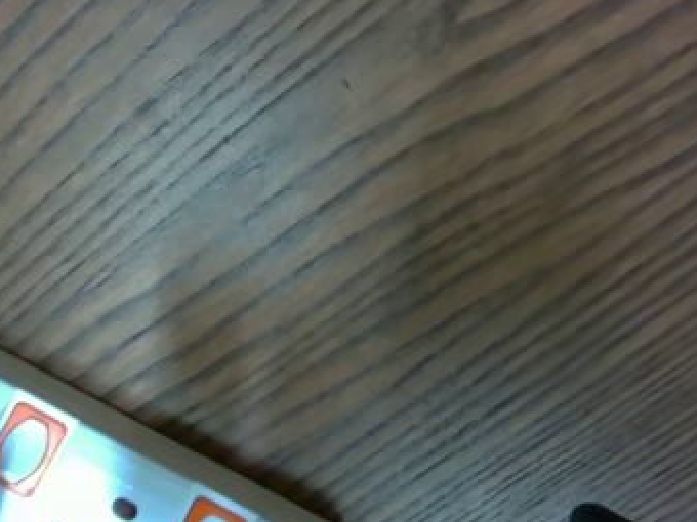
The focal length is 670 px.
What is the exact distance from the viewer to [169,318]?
0.600 ft

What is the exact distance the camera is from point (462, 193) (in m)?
0.183

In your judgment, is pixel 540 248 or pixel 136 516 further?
pixel 540 248

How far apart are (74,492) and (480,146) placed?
139 mm

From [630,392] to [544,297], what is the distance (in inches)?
1.37

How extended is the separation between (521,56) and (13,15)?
0.445 ft

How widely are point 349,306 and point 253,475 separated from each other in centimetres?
5.7

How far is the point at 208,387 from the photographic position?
0.609 ft

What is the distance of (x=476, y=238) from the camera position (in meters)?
0.185

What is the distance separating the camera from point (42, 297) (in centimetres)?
18.1

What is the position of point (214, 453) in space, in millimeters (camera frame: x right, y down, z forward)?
(-39, 56, 188)

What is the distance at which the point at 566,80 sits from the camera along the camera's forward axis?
0.182 meters

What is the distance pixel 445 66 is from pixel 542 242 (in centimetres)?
5.2

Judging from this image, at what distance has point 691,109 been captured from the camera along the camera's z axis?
0.183 m

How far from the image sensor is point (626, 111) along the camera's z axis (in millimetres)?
183

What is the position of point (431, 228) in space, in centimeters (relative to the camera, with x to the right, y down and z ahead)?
(2.1, -0.9, 18.4)

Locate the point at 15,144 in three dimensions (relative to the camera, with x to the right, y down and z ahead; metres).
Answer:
(-0.093, -0.033, 0.176)

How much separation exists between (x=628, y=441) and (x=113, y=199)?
156 mm

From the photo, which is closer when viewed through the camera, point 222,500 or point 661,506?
point 222,500

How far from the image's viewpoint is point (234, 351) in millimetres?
185
